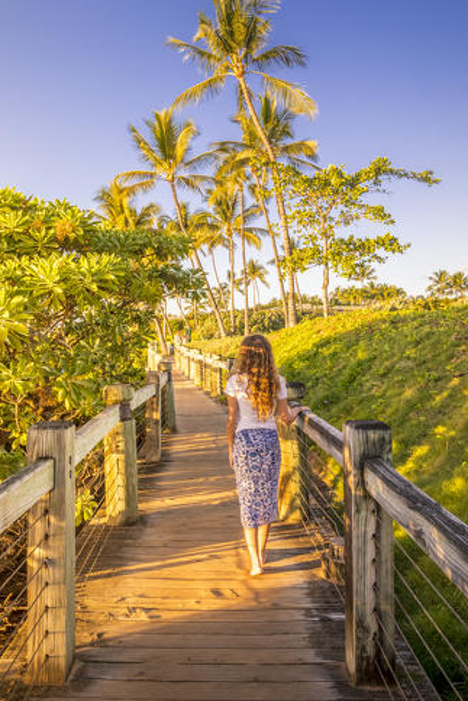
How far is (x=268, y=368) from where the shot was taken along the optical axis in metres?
3.44

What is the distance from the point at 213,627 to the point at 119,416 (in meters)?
1.81

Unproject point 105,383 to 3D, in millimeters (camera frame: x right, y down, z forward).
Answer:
(-1387, 346, 5232)

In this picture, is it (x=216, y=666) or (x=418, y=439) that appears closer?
(x=216, y=666)

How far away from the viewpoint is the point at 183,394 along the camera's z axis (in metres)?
14.5

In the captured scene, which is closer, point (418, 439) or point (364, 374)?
point (418, 439)

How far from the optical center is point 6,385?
12.3 ft

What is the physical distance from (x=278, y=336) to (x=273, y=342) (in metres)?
0.39

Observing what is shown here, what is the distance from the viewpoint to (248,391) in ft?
11.3

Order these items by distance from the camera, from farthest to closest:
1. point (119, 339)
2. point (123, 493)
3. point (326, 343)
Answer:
1. point (326, 343)
2. point (119, 339)
3. point (123, 493)

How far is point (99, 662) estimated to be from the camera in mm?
2501

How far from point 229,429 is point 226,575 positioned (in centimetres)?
100

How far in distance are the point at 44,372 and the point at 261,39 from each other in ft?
61.6

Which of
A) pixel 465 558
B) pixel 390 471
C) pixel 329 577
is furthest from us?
pixel 329 577

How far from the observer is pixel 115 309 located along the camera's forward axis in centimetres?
588

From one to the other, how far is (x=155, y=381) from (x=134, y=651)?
3939 mm

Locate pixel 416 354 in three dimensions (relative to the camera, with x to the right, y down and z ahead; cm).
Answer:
(298, 5, 813)

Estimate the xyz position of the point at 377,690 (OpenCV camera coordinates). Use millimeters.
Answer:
(642, 1523, 2301)

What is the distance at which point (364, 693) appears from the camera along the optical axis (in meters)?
2.29

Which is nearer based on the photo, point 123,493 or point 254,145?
point 123,493

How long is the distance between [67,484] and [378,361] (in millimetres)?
7537

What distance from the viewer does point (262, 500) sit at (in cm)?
342

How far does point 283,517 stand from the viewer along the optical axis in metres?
4.49
